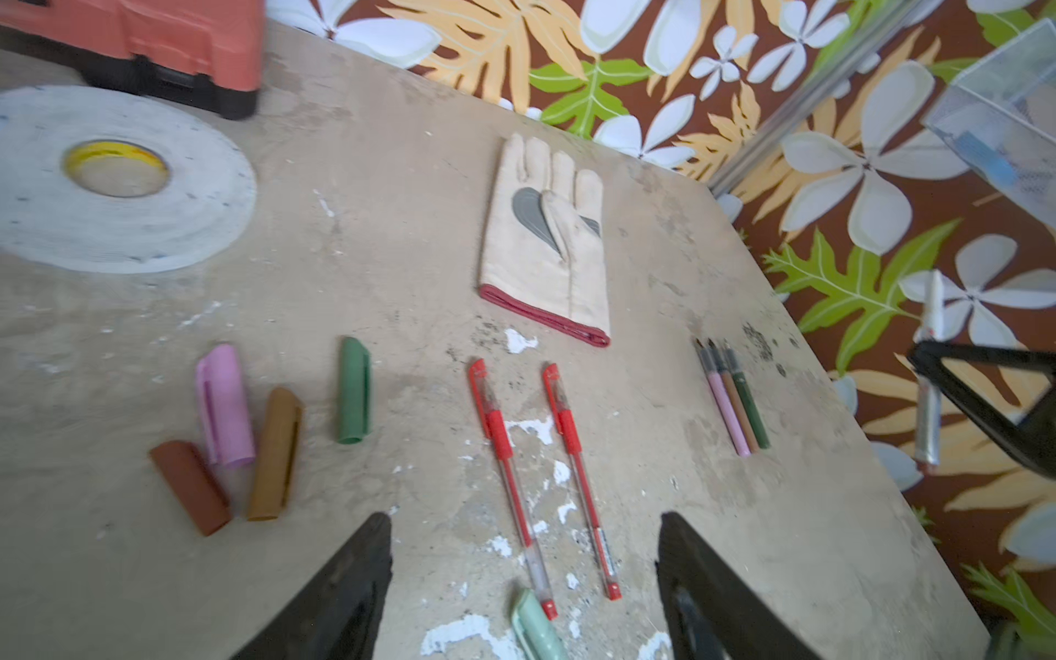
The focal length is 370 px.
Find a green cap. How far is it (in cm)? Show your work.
Location: (353, 397)
Endpoints: (352, 444), (354, 338)
Apparent span = sqrt((354 - 352)^2 + (444 - 338)^2) = 106 px
Actual span: about 5.7 cm
Distance = focal length * actual span / apparent span = 370 * 5.7 / 106 = 19.9 cm
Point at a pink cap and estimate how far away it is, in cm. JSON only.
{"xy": [224, 406], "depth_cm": 17.4}
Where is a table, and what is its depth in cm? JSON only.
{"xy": [400, 240], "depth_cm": 28.8}
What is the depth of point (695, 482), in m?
0.32
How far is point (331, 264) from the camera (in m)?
0.25
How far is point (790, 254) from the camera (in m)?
0.68
